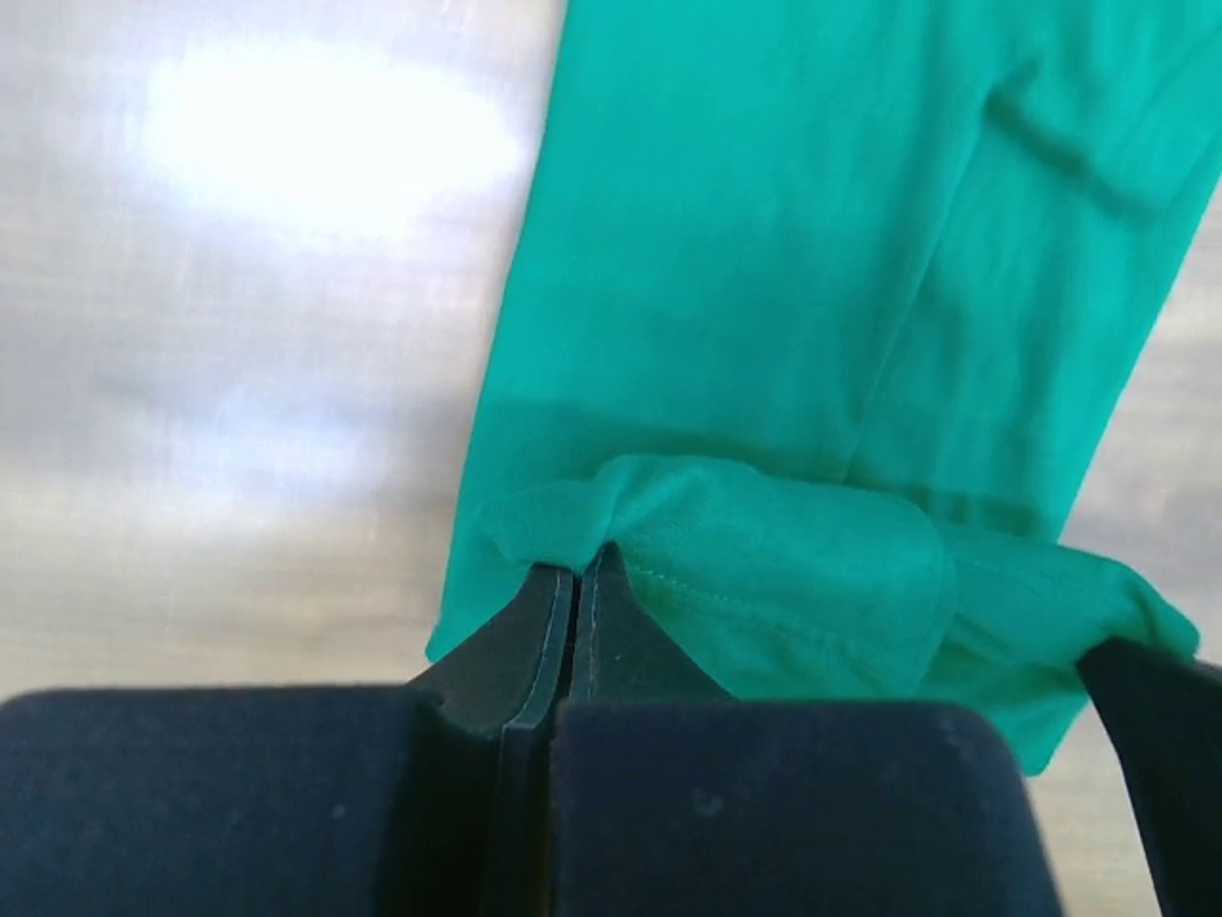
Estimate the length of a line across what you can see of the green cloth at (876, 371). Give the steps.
True span ≈ 19.6 cm
Endpoints: (493, 351), (1120, 384)
Apparent span = √((1120 − 493)² + (384 − 351)²) = 628 px
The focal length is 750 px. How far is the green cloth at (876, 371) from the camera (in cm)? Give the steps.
Distance = focal length × true span / apparent span = 750 × 19.6 / 628 = 23.4 cm
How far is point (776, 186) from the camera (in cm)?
20.6
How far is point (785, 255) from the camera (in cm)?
21.2
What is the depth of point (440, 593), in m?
0.24
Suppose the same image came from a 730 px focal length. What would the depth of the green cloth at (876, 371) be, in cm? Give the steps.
Distance = focal length × true span / apparent span = 730 × 19.6 / 628 = 22.8 cm
